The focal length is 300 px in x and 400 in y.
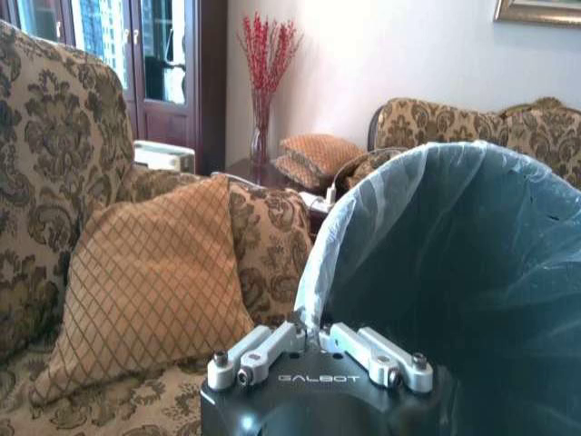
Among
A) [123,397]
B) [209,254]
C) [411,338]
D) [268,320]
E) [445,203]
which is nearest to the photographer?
[445,203]

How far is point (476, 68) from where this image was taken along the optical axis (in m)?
1.92

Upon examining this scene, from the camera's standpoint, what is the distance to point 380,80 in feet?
6.67

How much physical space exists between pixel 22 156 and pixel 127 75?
58.98 inches

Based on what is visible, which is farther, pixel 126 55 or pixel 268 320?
pixel 126 55

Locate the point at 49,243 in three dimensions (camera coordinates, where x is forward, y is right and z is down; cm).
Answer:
(71.3, -59.7, 4.5)

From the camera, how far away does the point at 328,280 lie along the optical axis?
17.9 centimetres

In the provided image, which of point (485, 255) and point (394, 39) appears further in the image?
point (394, 39)

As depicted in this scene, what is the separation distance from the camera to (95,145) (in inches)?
33.81

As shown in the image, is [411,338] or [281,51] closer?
[411,338]

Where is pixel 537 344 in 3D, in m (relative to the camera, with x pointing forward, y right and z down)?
(0.222, 0.184, 0.071)

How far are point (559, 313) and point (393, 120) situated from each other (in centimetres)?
171.4

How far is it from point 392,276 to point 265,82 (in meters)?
1.93

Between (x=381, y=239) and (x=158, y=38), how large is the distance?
7.086ft

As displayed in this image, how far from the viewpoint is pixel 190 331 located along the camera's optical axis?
2.198 ft

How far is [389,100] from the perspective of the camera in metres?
2.03

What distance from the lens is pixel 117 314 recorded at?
2.113ft

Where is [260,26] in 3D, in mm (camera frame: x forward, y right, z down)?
(1927, -220, -944)

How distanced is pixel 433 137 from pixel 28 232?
72.95 inches

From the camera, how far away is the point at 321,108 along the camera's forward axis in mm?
2140

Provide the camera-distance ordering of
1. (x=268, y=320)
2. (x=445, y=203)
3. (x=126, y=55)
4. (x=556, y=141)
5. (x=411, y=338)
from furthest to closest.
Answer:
1. (x=126, y=55)
2. (x=556, y=141)
3. (x=268, y=320)
4. (x=411, y=338)
5. (x=445, y=203)

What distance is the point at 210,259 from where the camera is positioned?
30.46 inches

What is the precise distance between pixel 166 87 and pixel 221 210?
4.766 ft
